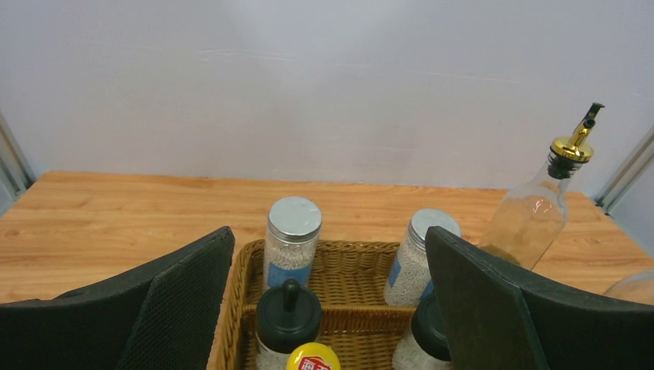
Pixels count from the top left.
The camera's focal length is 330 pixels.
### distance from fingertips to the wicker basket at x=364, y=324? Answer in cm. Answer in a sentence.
It's 30.0 centimetres.

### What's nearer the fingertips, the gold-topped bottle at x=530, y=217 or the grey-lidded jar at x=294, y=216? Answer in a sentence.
That would be the grey-lidded jar.

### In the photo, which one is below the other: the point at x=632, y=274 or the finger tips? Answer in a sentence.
In the photo, the point at x=632, y=274 is below the finger tips.

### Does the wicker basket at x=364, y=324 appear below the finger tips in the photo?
Yes.

